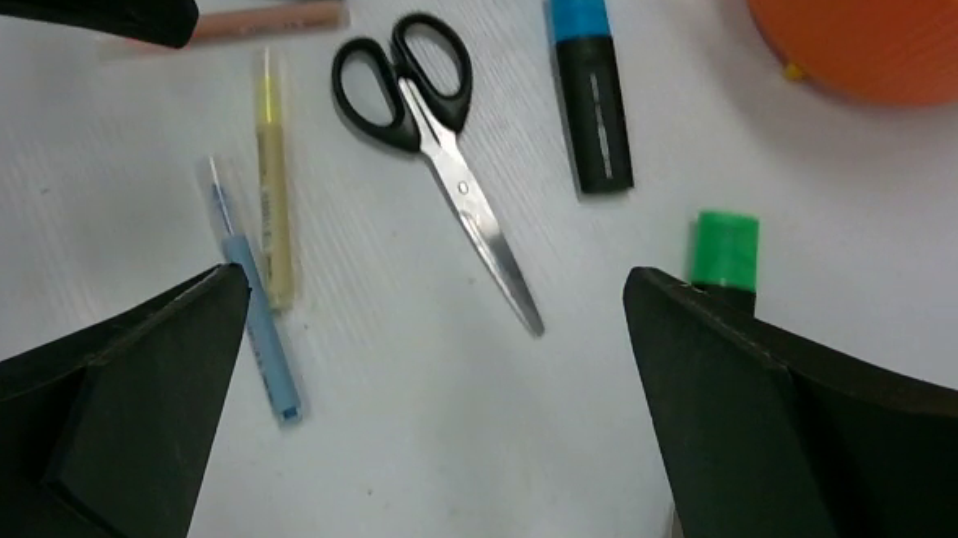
Quick one: fingertip distance to the orange organiser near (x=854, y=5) in cm? Answer: Approximately 21.2 centimeters.
